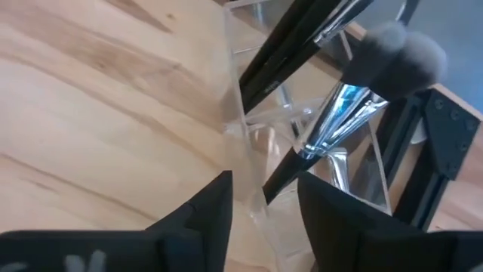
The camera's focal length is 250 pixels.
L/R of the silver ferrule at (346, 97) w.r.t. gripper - Right
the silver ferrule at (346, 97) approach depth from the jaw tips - 2 cm
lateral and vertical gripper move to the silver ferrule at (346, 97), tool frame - 4 cm to the right / 3 cm up
